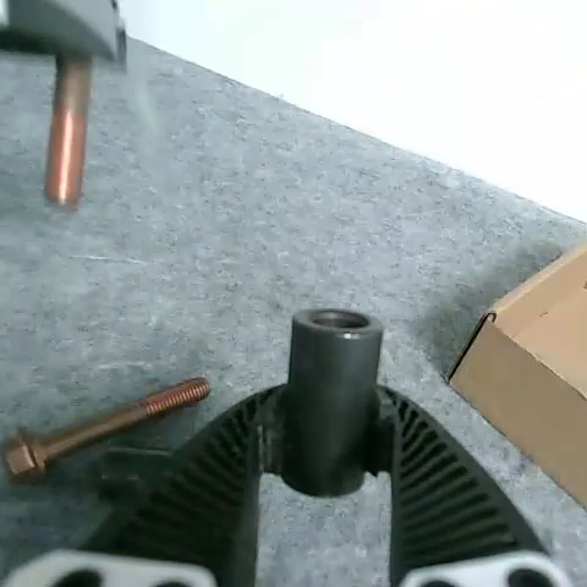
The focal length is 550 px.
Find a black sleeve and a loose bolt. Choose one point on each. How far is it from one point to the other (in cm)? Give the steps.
Black sleeve: at (334, 390), depth ≈ 10.6 cm
Loose bolt: at (104, 426), depth ≈ 20.1 cm
Offset across the image ≈ 9.2 cm
Depth offset = 20.1 − 10.6 = 9.5 cm
Distance = √(offset across the image² + depth offset²) = √(9.2² + 9.5²) = 13.2 cm
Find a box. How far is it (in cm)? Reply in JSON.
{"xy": [563, 404], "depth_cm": 22.8}
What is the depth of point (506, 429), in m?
0.256
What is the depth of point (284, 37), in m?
0.430
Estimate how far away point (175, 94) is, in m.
0.416
